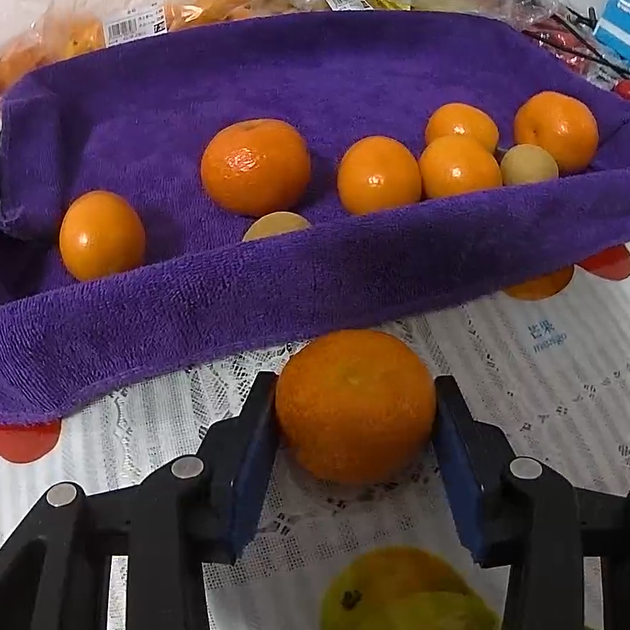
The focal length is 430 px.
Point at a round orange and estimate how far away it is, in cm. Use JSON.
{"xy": [379, 174], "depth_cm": 15.1}
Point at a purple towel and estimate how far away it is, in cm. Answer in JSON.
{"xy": [16, 342], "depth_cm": 9.3}
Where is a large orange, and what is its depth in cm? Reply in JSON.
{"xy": [457, 164], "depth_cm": 15.7}
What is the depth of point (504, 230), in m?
0.142
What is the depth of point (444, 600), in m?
0.089
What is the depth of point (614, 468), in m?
0.114
